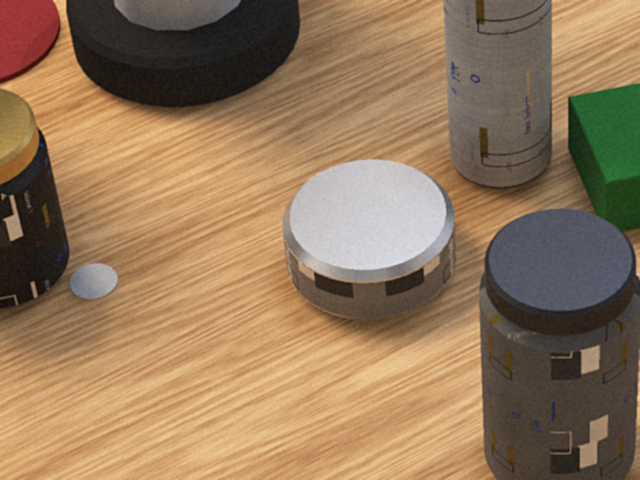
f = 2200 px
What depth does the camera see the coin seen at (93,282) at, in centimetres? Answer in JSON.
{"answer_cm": 110.6}
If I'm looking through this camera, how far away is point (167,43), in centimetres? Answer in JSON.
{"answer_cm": 118.2}
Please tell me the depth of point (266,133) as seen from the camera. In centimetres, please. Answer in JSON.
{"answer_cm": 117.8}
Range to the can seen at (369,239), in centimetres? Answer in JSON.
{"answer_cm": 106.6}
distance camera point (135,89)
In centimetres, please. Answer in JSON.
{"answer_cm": 119.0}
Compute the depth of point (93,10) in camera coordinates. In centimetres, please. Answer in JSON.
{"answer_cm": 120.6}
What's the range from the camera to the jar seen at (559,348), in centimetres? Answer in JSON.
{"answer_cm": 90.8}
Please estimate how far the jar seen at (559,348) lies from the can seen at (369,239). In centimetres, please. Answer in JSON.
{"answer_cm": 18.1}
